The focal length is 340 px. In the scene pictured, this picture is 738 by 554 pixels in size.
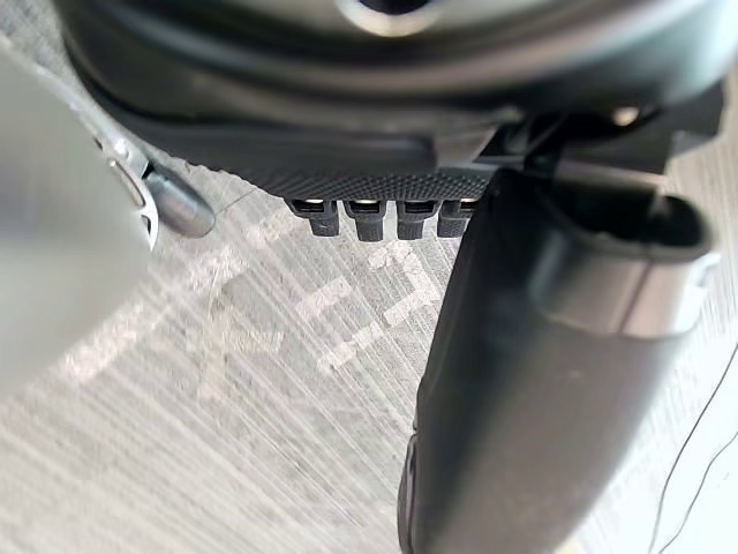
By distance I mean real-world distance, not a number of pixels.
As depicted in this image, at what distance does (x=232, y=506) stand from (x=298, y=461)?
0.146 metres

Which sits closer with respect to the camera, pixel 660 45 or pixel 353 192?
pixel 660 45

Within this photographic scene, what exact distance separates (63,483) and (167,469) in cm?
14.9

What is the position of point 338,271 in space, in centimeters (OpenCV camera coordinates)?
(-8.5, -4.1, 62.2)

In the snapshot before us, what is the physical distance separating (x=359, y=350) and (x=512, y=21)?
0.666m

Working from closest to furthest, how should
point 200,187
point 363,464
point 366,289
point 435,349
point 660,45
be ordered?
point 660,45, point 435,349, point 200,187, point 366,289, point 363,464

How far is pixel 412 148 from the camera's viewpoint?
4.9 cm

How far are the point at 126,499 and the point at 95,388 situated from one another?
0.711 ft

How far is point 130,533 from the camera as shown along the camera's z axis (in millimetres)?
606

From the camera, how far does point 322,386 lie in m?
0.674

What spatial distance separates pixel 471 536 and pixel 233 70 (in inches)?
3.26

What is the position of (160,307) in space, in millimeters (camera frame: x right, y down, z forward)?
(-350, 21, 534)

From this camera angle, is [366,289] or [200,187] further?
[366,289]

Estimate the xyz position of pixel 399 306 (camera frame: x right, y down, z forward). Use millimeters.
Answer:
(29, 25, 690)

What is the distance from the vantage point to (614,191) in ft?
0.144

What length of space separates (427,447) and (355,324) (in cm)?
60.4

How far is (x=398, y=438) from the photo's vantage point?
0.778 meters

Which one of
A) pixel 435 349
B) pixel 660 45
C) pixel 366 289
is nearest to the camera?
pixel 660 45

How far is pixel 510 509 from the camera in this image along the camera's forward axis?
57mm

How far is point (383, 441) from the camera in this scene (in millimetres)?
765

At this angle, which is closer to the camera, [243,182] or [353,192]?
[353,192]

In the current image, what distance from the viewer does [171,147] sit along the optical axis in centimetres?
5.6

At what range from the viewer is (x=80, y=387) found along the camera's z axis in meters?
0.521
